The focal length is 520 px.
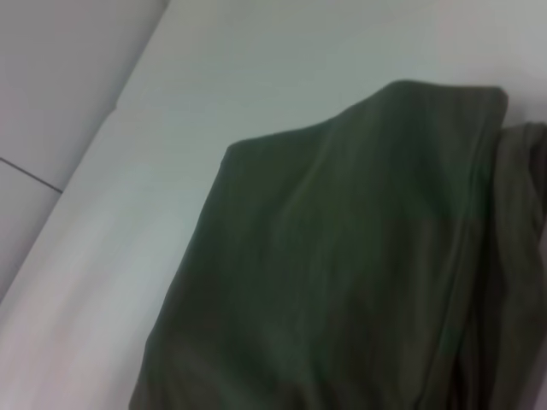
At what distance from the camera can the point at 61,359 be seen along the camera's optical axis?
1.747 ft

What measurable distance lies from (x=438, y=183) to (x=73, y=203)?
610mm

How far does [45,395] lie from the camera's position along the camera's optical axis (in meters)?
0.518

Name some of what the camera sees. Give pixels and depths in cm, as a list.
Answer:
- pale desk (256, 67): 55.3 cm

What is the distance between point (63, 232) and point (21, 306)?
0.357 ft

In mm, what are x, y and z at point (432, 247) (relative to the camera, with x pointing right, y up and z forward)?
(76, -20, 256)

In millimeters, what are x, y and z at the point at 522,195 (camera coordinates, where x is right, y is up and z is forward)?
(109, 5, 234)

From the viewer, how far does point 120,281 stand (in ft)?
1.733

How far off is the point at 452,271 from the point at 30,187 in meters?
0.728

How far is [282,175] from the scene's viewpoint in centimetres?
40.1

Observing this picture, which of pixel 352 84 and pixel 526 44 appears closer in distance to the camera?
pixel 526 44

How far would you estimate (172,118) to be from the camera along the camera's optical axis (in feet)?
2.140

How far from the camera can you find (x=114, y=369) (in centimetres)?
45.2

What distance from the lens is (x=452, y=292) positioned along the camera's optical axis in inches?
9.19

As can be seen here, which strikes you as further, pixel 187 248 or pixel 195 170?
pixel 195 170

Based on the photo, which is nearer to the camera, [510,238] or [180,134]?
[510,238]

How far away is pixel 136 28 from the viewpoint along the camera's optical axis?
2.960 feet

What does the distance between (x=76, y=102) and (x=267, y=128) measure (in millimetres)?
495
